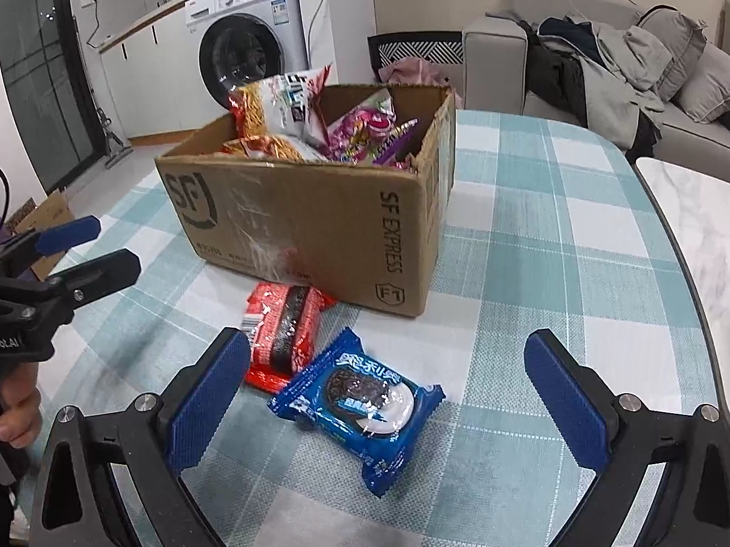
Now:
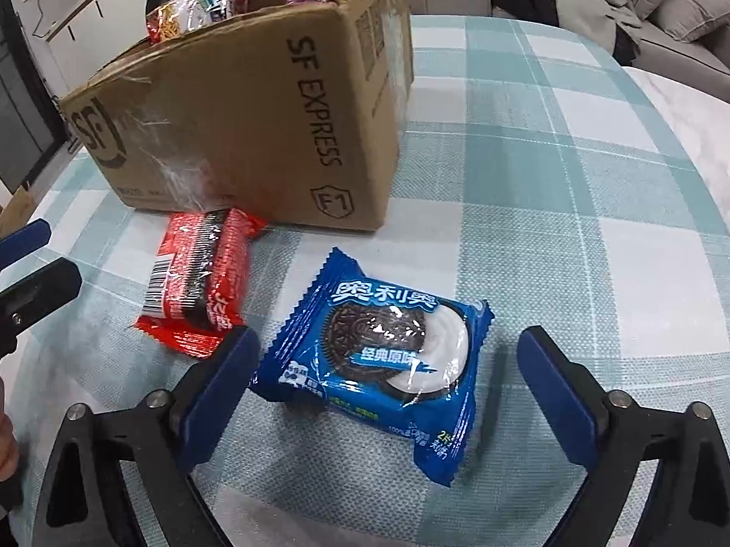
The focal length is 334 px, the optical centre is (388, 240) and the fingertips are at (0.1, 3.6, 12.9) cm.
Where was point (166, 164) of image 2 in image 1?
[256, 241]
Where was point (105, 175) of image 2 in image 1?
[185, 229]
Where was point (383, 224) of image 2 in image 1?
[423, 312]
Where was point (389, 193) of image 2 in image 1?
[428, 288]
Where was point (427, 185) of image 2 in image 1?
[456, 283]
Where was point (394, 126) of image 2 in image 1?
[437, 236]
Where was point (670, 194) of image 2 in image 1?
[649, 295]
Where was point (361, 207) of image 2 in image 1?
[409, 301]
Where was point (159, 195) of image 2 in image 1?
[239, 259]
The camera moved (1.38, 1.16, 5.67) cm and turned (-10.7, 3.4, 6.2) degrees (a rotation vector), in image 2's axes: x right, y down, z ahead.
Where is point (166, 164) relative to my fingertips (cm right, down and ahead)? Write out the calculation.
Match in image 1: (256, 241)
Lens distortion: too large to triangulate
Depth ≈ 13.7 cm
Right of the camera ≈ -11.1 cm
Down from the camera ≈ -3.8 cm
From the fingertips = (right, down, depth) - fingertips = (-11.1, -3.8, 13.7) - (0.1, 3.6, 12.9) = (-11.2, -7.4, 0.8) cm
Between the fingers? no
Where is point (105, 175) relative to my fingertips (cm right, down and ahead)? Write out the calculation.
Match in image 1: (185, 229)
Lens distortion: too large to triangulate
Depth ≈ 16.0 cm
Right of the camera ≈ -19.0 cm
Down from the camera ≈ -4.4 cm
From the fingertips = (right, down, depth) - fingertips = (-19.0, -4.4, 16.0) - (0.1, 3.6, 12.9) = (-19.1, -8.0, 3.1) cm
Between the fingers? no
